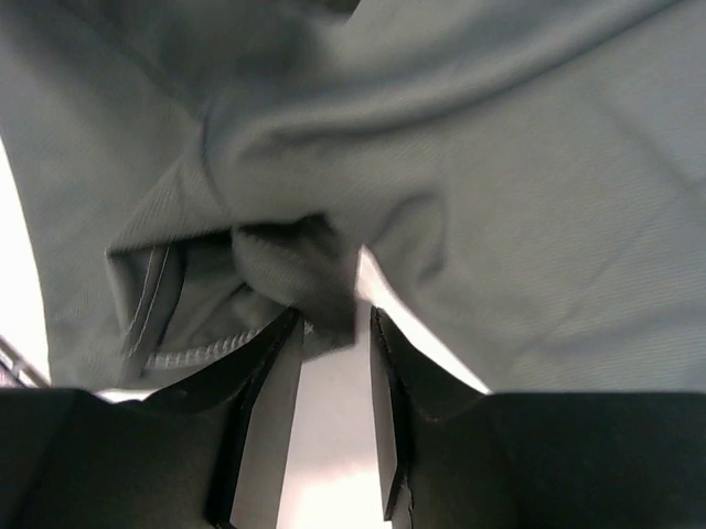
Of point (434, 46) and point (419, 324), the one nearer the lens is point (434, 46).
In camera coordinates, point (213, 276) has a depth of 14.3 centimeters.
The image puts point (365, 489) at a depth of 16.9 centimeters.
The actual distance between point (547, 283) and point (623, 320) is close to 3.2 centimeters.
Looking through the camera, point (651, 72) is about 13.2 centimeters away.
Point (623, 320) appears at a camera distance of 15.1 centimeters.
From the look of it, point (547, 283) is 14.8 centimeters from the camera.
